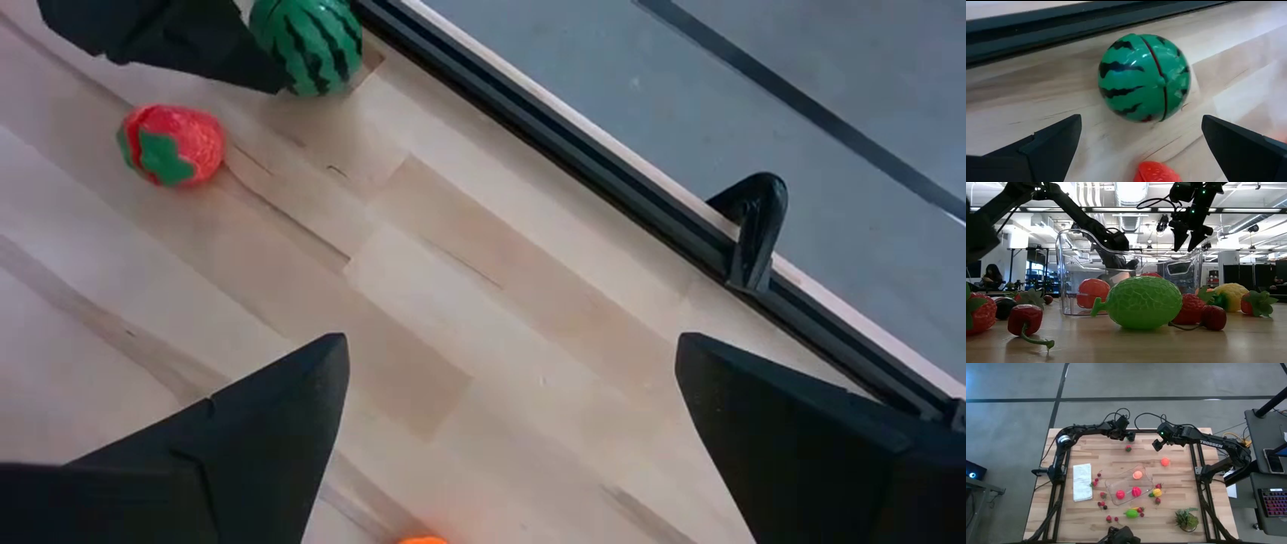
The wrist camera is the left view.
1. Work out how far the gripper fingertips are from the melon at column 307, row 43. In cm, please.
22.6
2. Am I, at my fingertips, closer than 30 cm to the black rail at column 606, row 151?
Yes
